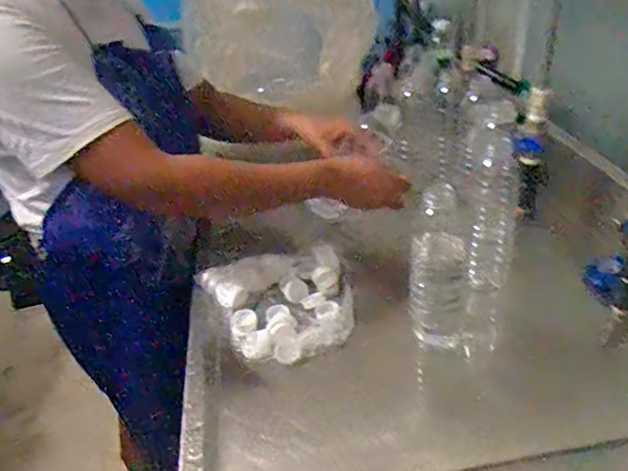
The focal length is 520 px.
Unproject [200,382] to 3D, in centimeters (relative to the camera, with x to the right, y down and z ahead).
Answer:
(-13.2, 17.1, 60.7)

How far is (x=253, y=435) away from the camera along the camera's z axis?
0.55 meters

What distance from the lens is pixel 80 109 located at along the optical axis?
0.62 meters

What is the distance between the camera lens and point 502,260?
70.6cm

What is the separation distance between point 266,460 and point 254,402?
0.07 m

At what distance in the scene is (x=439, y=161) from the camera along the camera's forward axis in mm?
911

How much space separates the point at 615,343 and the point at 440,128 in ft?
1.39

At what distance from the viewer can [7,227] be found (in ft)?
2.71

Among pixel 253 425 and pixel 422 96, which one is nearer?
pixel 253 425

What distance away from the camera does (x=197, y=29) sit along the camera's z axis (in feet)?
3.65

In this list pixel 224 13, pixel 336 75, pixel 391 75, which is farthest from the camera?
pixel 336 75

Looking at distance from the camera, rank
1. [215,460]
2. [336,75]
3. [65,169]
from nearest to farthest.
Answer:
[215,460]
[65,169]
[336,75]

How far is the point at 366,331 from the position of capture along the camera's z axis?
2.155 ft

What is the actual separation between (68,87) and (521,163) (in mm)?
623

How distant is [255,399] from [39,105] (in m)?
0.43

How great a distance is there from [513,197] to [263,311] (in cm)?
41.9

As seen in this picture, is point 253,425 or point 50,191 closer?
point 253,425

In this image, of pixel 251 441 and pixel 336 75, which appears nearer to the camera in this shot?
pixel 251 441

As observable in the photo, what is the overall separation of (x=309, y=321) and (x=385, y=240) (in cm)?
18.4

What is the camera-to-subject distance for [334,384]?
1.984 feet

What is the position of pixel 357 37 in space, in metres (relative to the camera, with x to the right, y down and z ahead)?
(0.101, -0.461, 1.214)

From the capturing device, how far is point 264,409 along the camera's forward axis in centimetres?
58.0

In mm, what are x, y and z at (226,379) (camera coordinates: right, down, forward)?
(-102, 168, 612)
